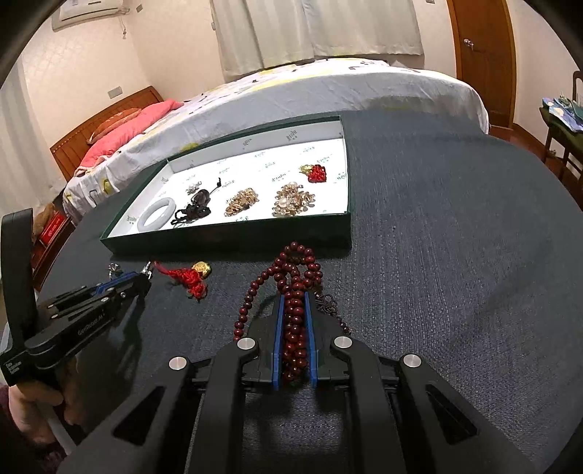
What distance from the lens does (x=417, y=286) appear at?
130 millimetres

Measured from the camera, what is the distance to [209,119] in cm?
52.2

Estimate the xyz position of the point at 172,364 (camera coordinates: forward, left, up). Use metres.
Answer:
(0.059, 0.041, -0.040)

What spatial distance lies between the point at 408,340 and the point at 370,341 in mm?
23

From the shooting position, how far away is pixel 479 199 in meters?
0.16

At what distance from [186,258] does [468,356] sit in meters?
0.24

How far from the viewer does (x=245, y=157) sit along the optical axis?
1.062 ft

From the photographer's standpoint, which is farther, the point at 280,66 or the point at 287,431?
the point at 280,66

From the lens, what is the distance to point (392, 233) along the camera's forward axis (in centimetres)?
16.4

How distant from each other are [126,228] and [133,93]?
7.125ft

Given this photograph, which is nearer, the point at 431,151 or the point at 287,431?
the point at 287,431

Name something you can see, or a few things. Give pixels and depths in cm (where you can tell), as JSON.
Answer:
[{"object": "red bead strand", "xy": [295, 292]}, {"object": "dark red beads", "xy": [295, 321], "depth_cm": 10.4}]

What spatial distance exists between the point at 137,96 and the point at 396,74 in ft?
7.47

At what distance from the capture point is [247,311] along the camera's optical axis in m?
0.13

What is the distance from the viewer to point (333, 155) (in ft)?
0.86

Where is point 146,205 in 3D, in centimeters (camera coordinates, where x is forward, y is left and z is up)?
(31.8, 25.3, 6.7)

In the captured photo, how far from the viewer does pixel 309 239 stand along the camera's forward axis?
0.16 meters

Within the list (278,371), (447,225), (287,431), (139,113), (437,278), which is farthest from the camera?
(139,113)
